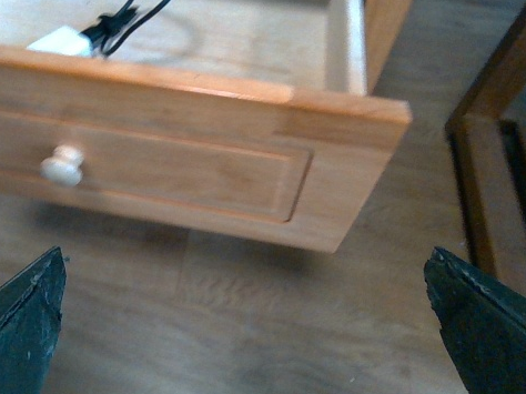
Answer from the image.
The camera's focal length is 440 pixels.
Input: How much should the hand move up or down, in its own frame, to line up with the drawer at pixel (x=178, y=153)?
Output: down 5.6 cm
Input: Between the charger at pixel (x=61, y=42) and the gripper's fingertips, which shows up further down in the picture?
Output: the gripper's fingertips
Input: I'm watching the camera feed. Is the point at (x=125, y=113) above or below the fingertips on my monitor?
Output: above
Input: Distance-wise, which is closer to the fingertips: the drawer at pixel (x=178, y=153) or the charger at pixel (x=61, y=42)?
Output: the drawer
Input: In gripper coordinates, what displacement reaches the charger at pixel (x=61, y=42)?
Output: left 12.8 cm, down 3.3 cm, forward 29.9 cm
